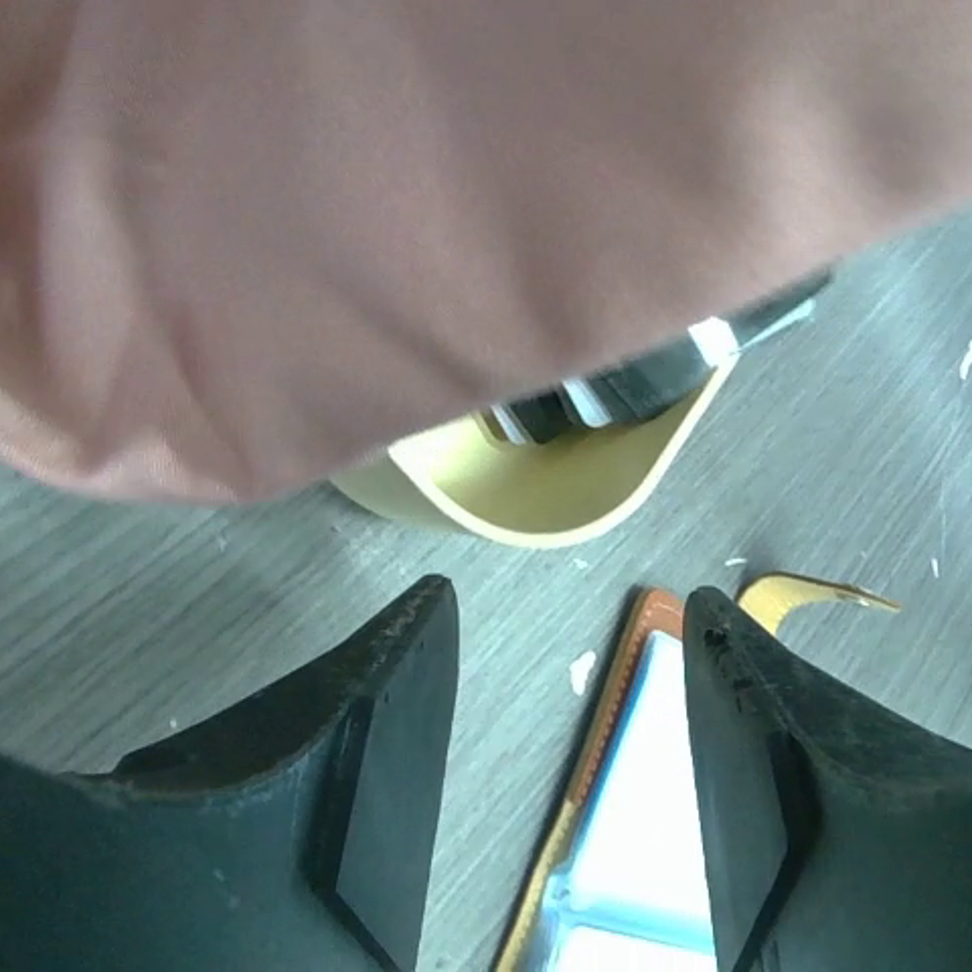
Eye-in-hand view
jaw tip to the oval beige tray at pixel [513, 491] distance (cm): 3.2
